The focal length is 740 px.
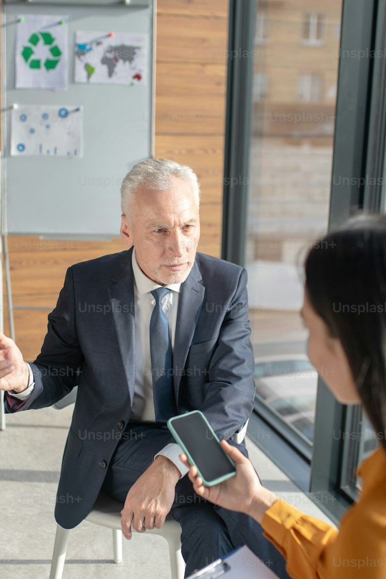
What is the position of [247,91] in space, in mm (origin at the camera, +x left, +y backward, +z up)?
(-304, -4183, 1101)

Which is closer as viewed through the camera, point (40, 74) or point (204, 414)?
point (204, 414)

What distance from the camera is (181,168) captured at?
2.04 metres

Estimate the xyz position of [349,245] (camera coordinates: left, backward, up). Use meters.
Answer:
(-0.21, -1.01, 0.06)

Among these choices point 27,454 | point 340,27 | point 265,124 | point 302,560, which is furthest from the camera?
point 265,124

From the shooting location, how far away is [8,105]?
3.72 metres

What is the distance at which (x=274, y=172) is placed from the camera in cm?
400

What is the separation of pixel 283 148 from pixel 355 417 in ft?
5.11

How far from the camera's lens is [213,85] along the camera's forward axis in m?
4.10

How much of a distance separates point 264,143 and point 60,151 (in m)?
1.11

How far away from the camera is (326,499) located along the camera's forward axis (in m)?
3.04

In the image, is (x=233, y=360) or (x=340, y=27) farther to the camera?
(x=340, y=27)

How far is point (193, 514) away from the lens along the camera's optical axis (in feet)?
6.01

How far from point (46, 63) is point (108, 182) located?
2.11ft

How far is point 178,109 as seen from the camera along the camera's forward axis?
160 inches

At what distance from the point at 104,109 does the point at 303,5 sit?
1.09m

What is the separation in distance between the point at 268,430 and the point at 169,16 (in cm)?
222

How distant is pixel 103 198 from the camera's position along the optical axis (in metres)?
3.85

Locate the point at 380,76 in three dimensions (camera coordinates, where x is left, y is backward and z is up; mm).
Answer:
(-681, -2710, 772)

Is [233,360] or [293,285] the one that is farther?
[293,285]

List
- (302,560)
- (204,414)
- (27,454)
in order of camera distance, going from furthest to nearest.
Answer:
(27,454), (204,414), (302,560)

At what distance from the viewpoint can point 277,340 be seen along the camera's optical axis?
4175 mm

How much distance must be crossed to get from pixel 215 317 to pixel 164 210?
0.34 metres
